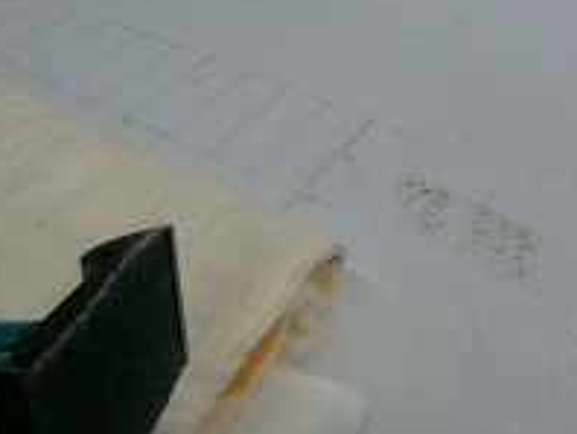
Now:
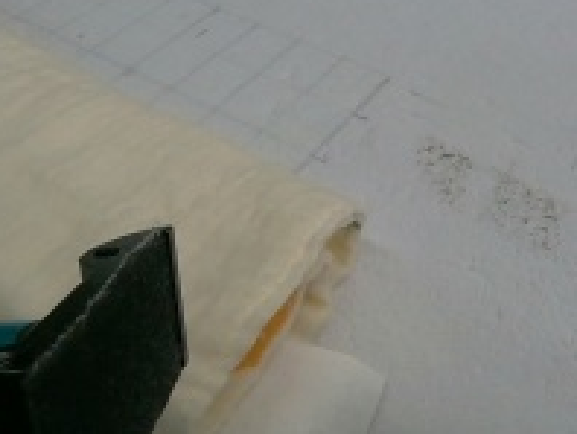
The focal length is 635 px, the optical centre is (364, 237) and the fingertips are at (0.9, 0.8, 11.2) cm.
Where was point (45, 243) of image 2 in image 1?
[47, 281]
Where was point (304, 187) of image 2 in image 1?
[289, 224]
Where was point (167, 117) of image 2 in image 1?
[162, 162]
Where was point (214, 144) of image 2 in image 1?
[206, 186]
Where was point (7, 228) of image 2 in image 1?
[12, 269]
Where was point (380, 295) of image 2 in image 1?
[362, 324]
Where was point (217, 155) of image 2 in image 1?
[208, 196]
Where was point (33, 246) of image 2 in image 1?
[36, 284]
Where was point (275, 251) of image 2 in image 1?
[259, 284]
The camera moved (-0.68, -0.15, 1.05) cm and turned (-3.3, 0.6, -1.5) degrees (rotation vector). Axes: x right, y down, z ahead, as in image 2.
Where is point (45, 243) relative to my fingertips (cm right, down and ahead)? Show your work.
Same point in image 1: (47, 281)
Lens distortion: small
With the camera's turn undone = (47, 281) rotated by (3.3, -0.6, 1.5) degrees = (39, 236)
Shift in y = 236 − 243 = -7 px, too small to triangulate
Depth ≈ 14.7 cm
Right of the camera = (x − centre x) × depth / focal length = (45 − 364) × 14.7 / 635 = -7.4 cm
Down from the camera = (y − centre y) × depth / focal length = (243 − 237) × 14.7 / 635 = 0.1 cm
From the fingertips = (right, down, depth) − fingertips = (-7.4, 0.1, 14.7) − (0.9, 0.8, 11.2) = (-8.3, -0.7, 3.5) cm
Would closing now pinch that exact spot? no
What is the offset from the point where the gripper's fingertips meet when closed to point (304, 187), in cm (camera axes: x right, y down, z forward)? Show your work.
Same point in image 1: (289, 224)
Lens distortion: small
With the camera's turn undone = (289, 224) rotated by (3.3, -0.6, 1.5) degrees = (283, 185)
Shift in x = 283 − 304 = -21 px
Pixels from centre = 283 − 364 = -81 px
Depth = (focal length × move right − pixels from centre × move ahead) / shift = (635 × (-0.68) − (-81) × 1.05) / (-21) = (-431.8 − (-85.05)) / (-21) = -346.75 / (-21) = 16.5 cm
Right of the camera = (x − centre x) × depth / focal length = (304 − 364) × 16.5 / 635 = -1.6 cm
Down from the camera = (y − centre y) × depth / focal length = (187 − 237) × 16.5 / 635 = -1.3 cm
From the fingertips = (right, down, depth) − fingertips = (-1.6, -1.3, 16.5) − (0.9, 0.8, 11.2) = (-2.5, -2.1, 5.3) cm
Would closing now pinch that exact spot? no
